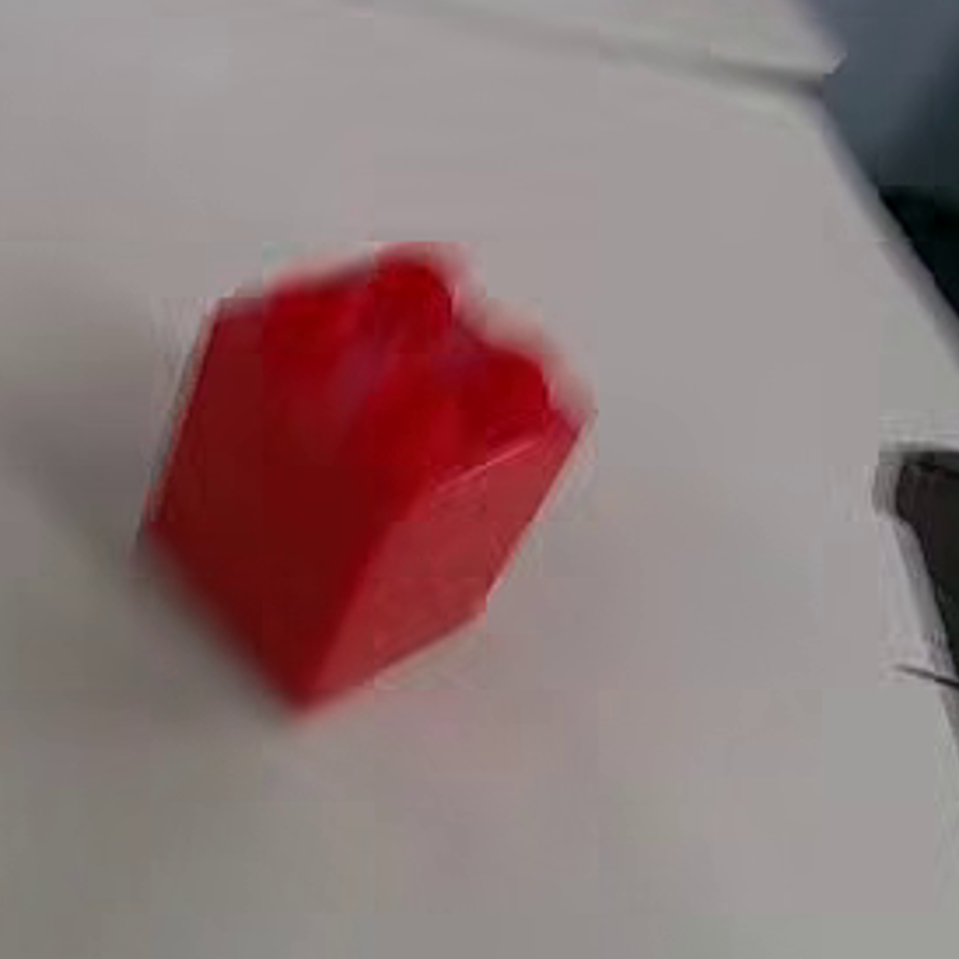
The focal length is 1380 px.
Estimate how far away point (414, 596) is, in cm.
16.7
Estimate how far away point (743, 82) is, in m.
0.365
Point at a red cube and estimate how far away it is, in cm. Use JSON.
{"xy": [362, 463], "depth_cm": 14.9}
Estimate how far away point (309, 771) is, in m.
0.161
